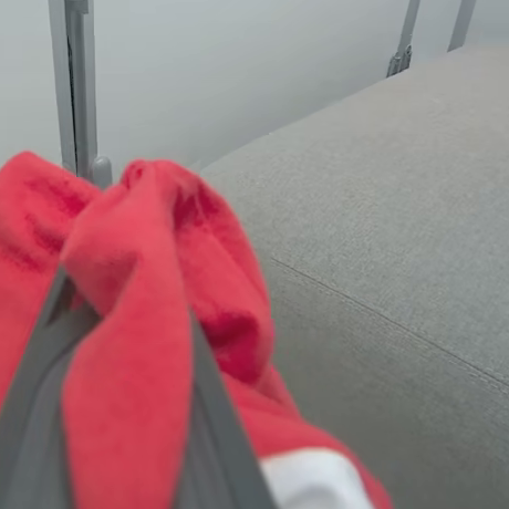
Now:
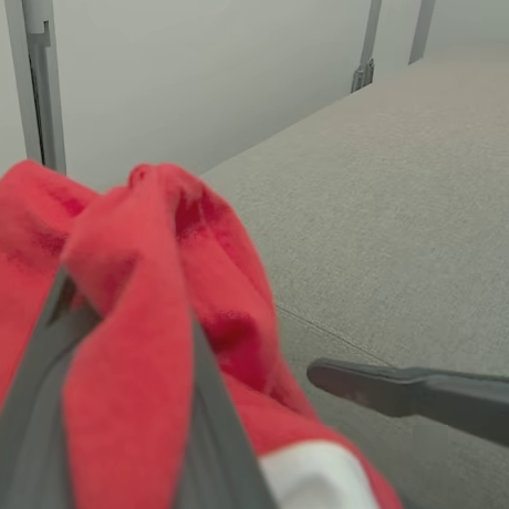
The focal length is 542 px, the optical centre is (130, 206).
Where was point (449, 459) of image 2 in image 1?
[488, 439]
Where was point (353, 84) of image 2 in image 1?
[389, 69]
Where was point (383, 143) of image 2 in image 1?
[425, 124]
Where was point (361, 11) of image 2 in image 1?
out of view
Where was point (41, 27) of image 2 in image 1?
out of view
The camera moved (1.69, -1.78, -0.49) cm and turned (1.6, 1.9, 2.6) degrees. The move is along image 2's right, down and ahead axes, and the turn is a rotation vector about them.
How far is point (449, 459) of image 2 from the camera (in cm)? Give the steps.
Match in image 1: (488, 439)
Lens distortion: too large to triangulate
Depth: about 36.7 cm
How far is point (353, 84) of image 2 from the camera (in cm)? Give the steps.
Match in image 1: (389, 69)
Lens distortion: small
With the camera's turn undone = (389, 69) rotated by (-1.6, -1.9, -2.6) degrees = (360, 76)
Shift in y = 76 - 84 = -8 px, too small to triangulate
Depth: about 149.8 cm
